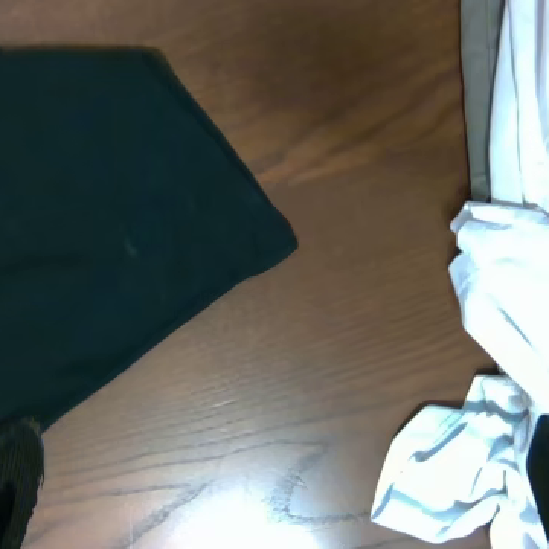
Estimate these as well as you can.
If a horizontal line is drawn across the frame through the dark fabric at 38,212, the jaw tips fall below it.
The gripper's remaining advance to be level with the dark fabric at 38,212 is 10.4 inches.
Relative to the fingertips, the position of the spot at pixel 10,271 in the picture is higher.
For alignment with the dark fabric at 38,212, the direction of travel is left.
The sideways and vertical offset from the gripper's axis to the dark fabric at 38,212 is 6.9 inches left and 1.4 inches down.
